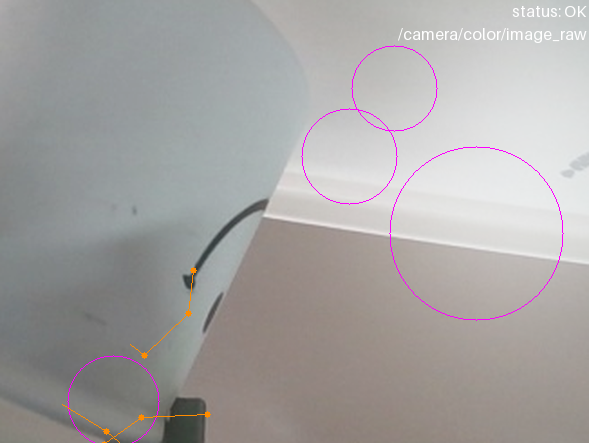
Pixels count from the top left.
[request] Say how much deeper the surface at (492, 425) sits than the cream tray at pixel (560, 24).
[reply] 21.5cm
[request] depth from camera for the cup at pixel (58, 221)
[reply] 11.2cm
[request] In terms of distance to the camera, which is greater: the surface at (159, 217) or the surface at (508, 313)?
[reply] The surface at (508, 313)
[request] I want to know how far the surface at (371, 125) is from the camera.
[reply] 27.4cm
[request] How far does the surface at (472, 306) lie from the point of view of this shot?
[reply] 36.5cm
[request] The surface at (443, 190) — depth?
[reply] 30.0cm
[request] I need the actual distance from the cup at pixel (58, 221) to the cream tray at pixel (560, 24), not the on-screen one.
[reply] 19.1cm
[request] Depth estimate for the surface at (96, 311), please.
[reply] 11.6cm
